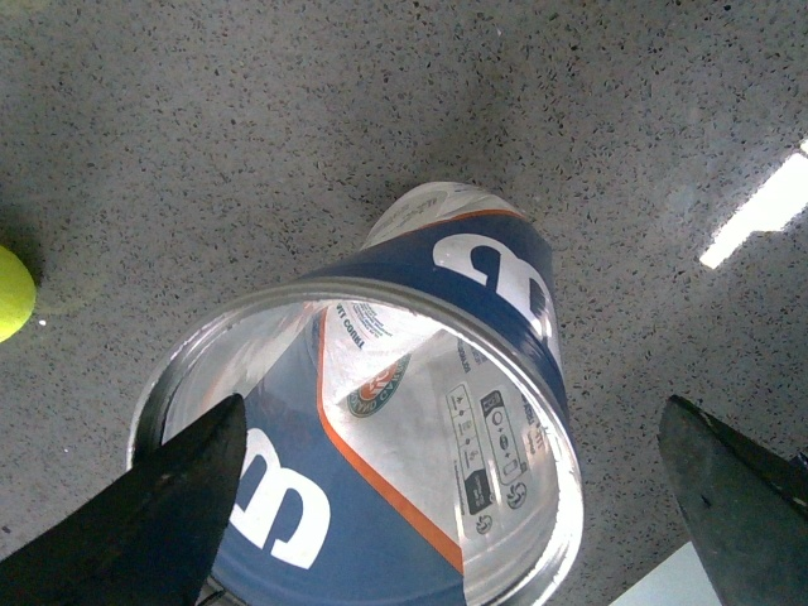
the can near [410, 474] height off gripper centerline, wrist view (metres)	down by 0.041
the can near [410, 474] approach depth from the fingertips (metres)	0.022
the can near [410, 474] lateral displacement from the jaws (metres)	left by 0.007
